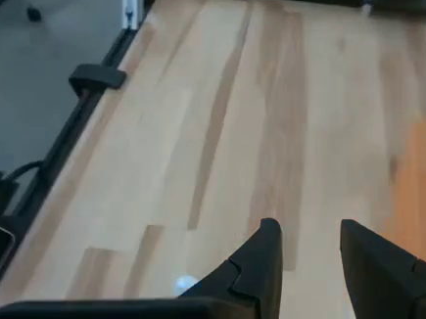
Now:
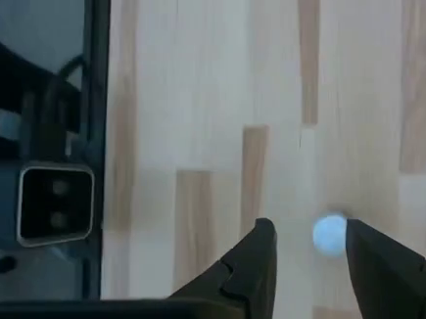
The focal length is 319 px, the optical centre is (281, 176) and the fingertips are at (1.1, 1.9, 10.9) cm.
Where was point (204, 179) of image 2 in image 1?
[106, 256]
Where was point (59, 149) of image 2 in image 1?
out of view
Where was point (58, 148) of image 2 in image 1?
out of view
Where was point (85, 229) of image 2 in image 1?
out of view
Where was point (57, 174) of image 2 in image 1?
out of view
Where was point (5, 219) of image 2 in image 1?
out of view
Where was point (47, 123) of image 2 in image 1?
out of view
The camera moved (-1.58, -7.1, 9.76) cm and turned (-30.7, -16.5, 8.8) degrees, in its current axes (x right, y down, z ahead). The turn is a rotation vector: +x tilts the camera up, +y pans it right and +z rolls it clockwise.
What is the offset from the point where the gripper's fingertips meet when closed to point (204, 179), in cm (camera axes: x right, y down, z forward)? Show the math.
In image 1: (106, 256)
Lens distortion: small
Without the rotation = (106, 256) rotated by (30.7, 16.5, -8.8) degrees = (213, 98)
Disparity in y = 98 − 179 = -81 px
Pixels from centre = 98 − 176 = -78 px
Depth = (focal length × move down − pixels from centre × move ahead) ÷ disparity = (319 × (-7.1) − (-78) × 9.76) ÷ (-81) = (-2264.9 − (-761.28)) ÷ (-81) = -1503.62 ÷ (-81) = 18.6 cm
Right of the camera = (x − centre x) × depth ÷ focal length = (204 − 281) × 18.6 ÷ 319 = -4.5 cm
Down from the camera = (y − centre y) × depth ÷ focal length = (179 − 176) × 18.6 ÷ 319 = 0.2 cm
From the fingertips = (right, down, depth) − fingertips = (-4.5, 0.2, 18.6) − (1.1, 1.9, 10.9) = (-5.6, -1.7, 7.7) cm
Between the fingers? no
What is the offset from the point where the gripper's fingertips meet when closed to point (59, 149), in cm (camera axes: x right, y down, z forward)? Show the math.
In image 1: out of view, so can't triangulate
Estimated depth ≈ 18.4 cm
Right of the camera ≈ -13.0 cm
Down from the camera ≈ -1.6 cm
From the fingertips = (right, down, depth) − fingertips = (-13.0, -1.6, 18.4) − (1.1, 1.9, 10.9) = (-14.1, -3.5, 7.5) cm
Between the fingers? no
